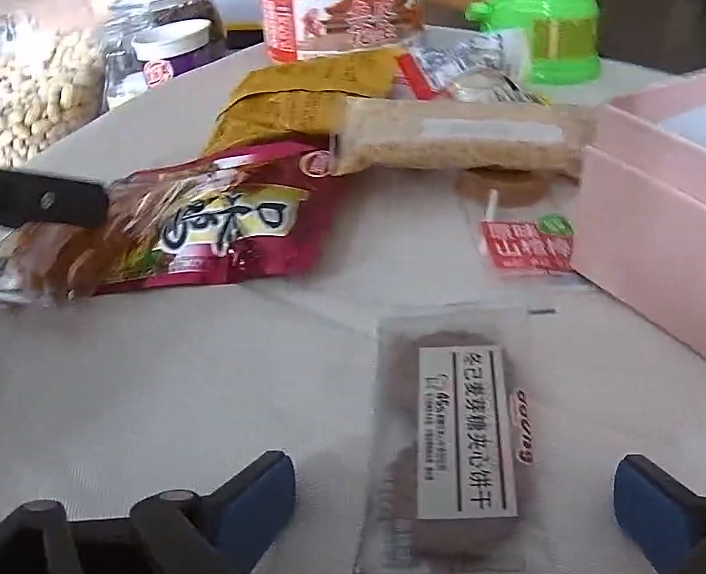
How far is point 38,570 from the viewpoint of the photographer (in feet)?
0.25

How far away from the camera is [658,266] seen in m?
0.18

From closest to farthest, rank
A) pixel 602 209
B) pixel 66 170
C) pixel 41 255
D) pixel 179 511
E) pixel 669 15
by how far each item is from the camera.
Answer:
pixel 179 511 → pixel 602 209 → pixel 41 255 → pixel 66 170 → pixel 669 15

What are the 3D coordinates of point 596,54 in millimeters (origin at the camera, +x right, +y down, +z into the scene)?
(162, -164, 386)

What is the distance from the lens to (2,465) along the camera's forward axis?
0.569ft

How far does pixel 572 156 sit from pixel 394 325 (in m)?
0.11

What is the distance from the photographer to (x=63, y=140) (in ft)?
1.25

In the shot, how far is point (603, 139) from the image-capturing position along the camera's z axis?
0.19m

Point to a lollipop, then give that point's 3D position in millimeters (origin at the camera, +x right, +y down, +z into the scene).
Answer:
(524, 239), at (65, -19, 232)

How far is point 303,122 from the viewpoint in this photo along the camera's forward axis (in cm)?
28.9

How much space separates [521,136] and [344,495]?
0.17m

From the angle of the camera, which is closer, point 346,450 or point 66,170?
point 346,450

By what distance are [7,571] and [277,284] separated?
0.17 meters

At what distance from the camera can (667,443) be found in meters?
0.15

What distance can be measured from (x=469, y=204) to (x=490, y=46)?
10.9cm

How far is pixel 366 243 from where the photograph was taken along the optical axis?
0.25 m

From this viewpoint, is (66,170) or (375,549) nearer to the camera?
(375,549)

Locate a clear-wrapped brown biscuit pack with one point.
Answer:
(457, 447)

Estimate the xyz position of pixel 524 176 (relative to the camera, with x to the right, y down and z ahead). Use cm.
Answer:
(7.4, -4.9, 26.3)

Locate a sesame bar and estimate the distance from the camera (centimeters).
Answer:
(453,134), 25.0 centimeters

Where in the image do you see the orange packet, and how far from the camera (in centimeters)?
(52, 255), 22.9 centimeters
